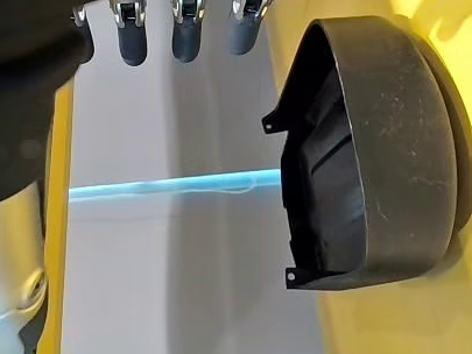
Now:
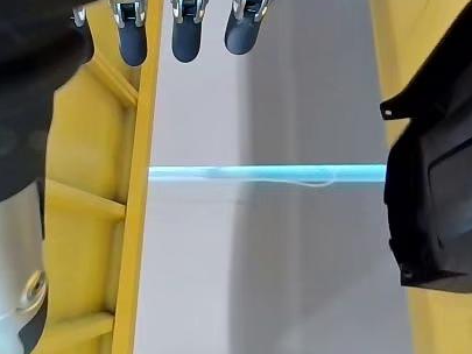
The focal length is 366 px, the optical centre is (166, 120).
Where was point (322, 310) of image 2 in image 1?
[252, 312]
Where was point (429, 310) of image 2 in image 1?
[329, 306]
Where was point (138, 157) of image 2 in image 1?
[55, 180]
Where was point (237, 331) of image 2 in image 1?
[174, 345]
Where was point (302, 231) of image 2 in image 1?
[230, 237]
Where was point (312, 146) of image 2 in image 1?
[235, 154]
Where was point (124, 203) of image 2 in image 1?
hidden
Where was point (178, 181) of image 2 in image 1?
[109, 199]
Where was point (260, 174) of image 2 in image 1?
[188, 185]
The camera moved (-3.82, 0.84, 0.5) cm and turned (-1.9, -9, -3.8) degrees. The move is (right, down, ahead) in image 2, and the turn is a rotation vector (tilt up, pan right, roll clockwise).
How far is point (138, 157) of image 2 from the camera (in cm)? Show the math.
Same point in image 1: (55, 180)
Lens distortion: small
Corrected for the turn = (55, 180) rotated by (1.9, 9, 3.8) degrees = (113, 160)
Disparity in x = 113 - 138 = -25 px
Pixels from centre = 113 - 166 = -53 px
Depth = (focal length × move right - pixels from centre × move ahead) / disparity = (366 × (-3.82) - (-53) × 0.5) / (-25) = (-1398.12 - (-26.5)) / (-25) = -1371.62 / (-25) = 54.9 cm
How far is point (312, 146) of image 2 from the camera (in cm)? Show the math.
Same point in image 1: (235, 154)
Lens distortion: small
Corrected for the turn = (235, 154) rotated by (1.9, 9, 3.8) degrees = (294, 150)
Disparity in x = 294 - 312 = -18 px
Pixels from centre = 294 - 166 = 128 px
Depth = (focal length × move right - pixels from centre × move ahead) / disparity = (366 × (-3.82) - 128 × 0.5) / (-18) = (-1398.12 - 64) / (-18) = -1462.12 / (-18) = 81.2 cm
